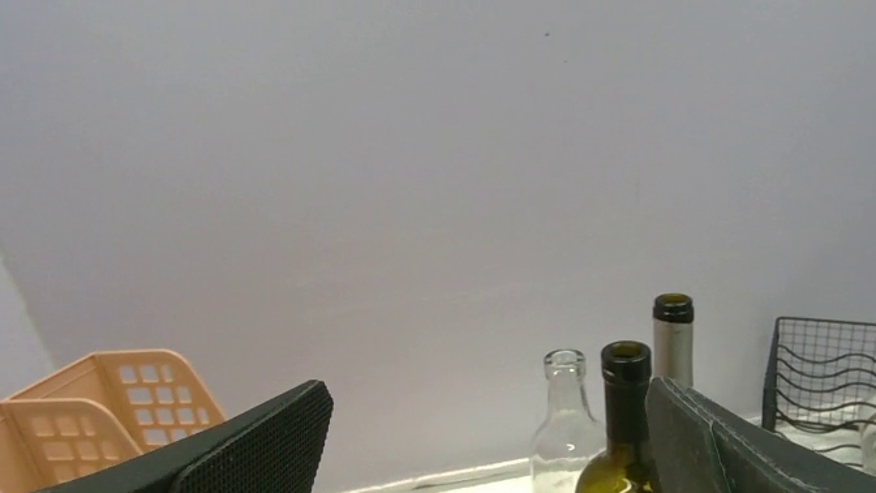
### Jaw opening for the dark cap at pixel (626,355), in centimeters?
Close to 2.7 centimeters.

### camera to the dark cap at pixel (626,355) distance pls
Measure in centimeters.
I'd say 32.9 centimeters.

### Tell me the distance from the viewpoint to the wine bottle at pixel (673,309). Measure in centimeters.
I'd say 39.2 centimeters.

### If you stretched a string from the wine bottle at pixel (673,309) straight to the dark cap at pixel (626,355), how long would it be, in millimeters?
~82 millimeters

